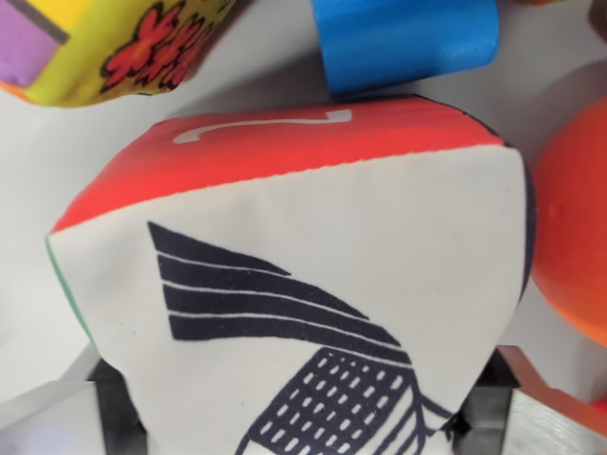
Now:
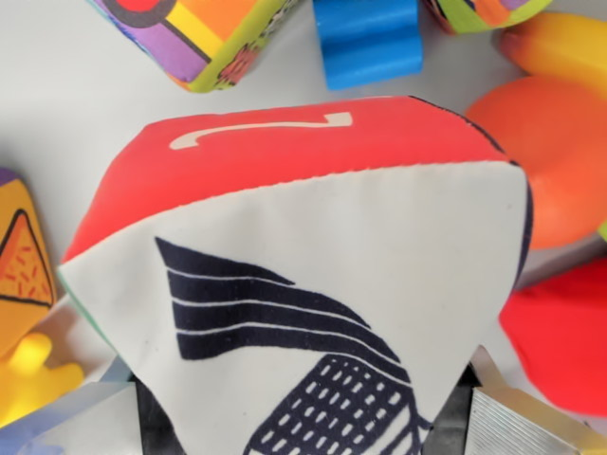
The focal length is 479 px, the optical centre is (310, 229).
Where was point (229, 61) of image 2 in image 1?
[118, 40]
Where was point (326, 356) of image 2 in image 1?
moved
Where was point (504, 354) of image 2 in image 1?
out of view
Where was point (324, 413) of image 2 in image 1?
moved
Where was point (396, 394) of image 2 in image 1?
moved
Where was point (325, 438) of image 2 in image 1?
moved
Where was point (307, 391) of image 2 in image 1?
moved
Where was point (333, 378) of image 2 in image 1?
moved
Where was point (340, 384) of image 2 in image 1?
moved
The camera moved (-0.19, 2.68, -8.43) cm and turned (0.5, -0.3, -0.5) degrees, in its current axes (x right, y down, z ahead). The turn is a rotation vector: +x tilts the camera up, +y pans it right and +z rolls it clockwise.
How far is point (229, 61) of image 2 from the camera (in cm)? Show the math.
In image 1: (118, 40)
Lens distortion: small
With the camera's turn undone = (118, 40) rotated by (-0.5, 0.3, 0.5) degrees = (123, 44)
Disparity in x = 123 - 229 = -106 px
Pixels from centre = 123 - 310 = -187 px
Depth = (focal length * move right - pixels from centre * move ahead) / disparity = (479 * (-0.19) - (-187) * (-8.43)) / (-106) = (-91.01 - 1576.41) / (-106) = -1667.42 / (-106) = 15.7 cm
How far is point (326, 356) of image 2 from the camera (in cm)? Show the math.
In image 1: it moved, so can't triangulate
Depth by eye: about 9.8 cm
